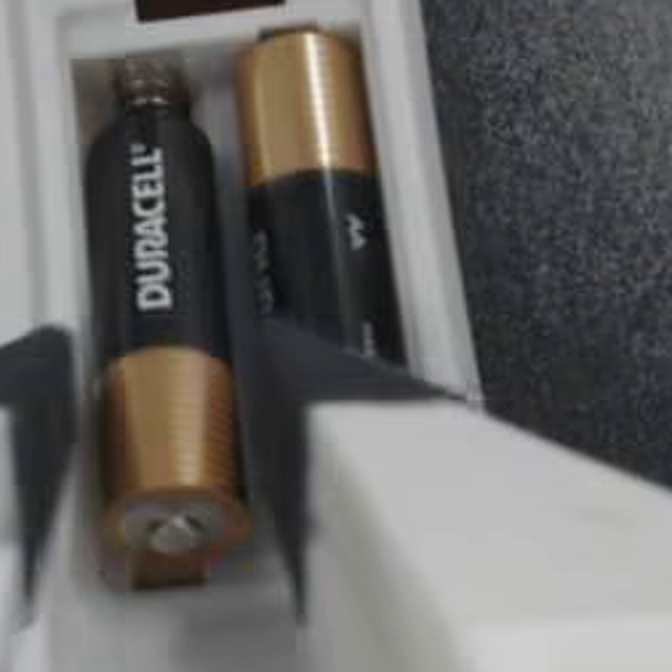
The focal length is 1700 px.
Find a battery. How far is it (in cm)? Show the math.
Position in the image: (318, 217)
Edge pixels: (250, 211), (379, 191)
Span in pixels = √((379 − 250)² + (211 − 191)²) = 131 px
True span ≈ 1.3 cm
Depth = focal length × true span ÷ span in pixels = 1700 × 1.3 ÷ 131 = 16.9 cm
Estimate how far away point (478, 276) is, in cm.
19.1
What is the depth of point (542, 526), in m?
0.079
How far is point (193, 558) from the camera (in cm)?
15.8
